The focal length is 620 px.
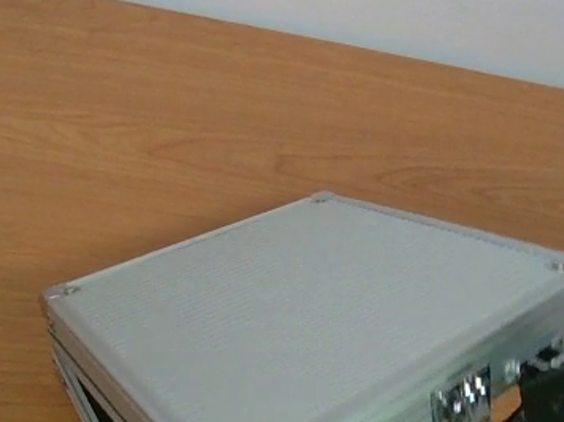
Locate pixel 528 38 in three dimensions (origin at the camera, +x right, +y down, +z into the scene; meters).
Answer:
(0.267, -0.186, 0.688)

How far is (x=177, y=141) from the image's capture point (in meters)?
0.522

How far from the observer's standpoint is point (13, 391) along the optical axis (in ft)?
1.160

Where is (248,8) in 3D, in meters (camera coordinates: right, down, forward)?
(-0.034, -0.207, 0.652)

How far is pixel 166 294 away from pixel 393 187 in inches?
11.51

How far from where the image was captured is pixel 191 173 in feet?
1.647

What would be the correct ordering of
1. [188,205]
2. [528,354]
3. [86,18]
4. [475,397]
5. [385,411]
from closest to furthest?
1. [385,411]
2. [475,397]
3. [528,354]
4. [188,205]
5. [86,18]

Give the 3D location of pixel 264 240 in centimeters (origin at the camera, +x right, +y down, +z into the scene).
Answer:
(-1.0, 1.8, 36.3)

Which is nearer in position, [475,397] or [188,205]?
[475,397]

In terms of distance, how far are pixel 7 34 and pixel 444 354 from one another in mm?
496

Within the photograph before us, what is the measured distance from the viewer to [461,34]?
0.681 m

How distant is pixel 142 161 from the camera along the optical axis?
499 mm

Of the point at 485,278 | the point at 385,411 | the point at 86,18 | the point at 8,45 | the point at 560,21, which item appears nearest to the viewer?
the point at 385,411

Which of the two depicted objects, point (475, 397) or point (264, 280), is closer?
point (475, 397)

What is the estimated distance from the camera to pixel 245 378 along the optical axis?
0.232 meters

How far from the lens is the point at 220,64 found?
0.604 metres

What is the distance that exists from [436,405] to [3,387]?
258 millimetres

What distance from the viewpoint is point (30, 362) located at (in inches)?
14.48

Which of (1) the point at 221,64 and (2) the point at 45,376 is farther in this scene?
(1) the point at 221,64

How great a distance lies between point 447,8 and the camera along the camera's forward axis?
0.659m

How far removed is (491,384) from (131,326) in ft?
0.520

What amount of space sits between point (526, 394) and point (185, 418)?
13.6 cm

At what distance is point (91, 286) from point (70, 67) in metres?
0.291
